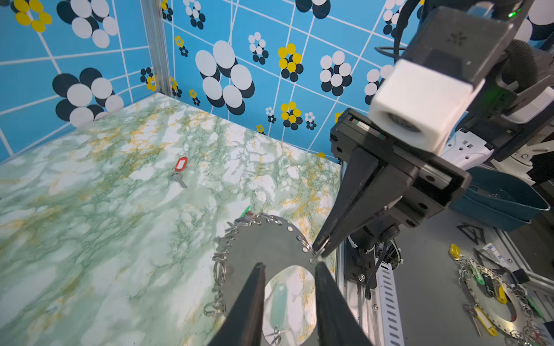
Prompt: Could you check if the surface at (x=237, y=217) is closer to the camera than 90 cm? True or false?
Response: true

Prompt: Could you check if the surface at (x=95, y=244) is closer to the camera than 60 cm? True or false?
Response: true

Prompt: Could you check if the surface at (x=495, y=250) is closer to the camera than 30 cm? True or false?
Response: false

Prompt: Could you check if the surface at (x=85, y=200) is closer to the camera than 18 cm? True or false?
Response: false

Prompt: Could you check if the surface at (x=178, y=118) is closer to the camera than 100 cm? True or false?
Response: true

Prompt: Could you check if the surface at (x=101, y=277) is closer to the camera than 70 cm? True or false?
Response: true

